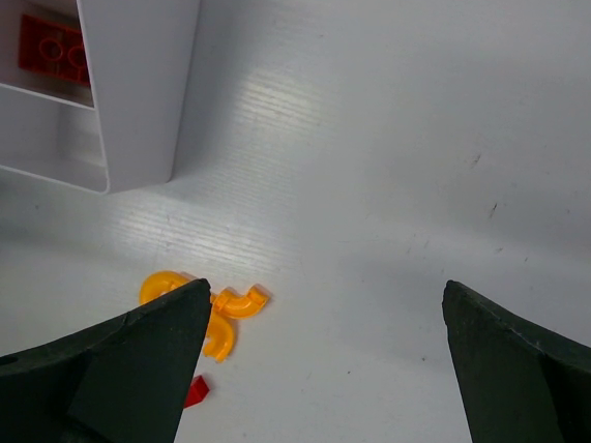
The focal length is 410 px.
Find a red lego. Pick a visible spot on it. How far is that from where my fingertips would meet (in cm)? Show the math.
Where the fingertips would meet: pixel (324, 289), depth ≈ 14.9 cm
Red lego: pixel (52, 50), depth ≈ 25.7 cm
Forward = object depth - fingertip depth = 25.7 - 14.9 = 10.8 cm
Right of the fingertips ≈ -17.8 cm
Down from the fingertips ≈ -13.9 cm
Distance = √(forward² + right² + down²) = √(10.8² + (-17.8)² + (-13.9)²) = 25.0 cm
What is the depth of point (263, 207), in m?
0.297
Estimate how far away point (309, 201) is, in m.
0.293
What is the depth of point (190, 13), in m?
0.263
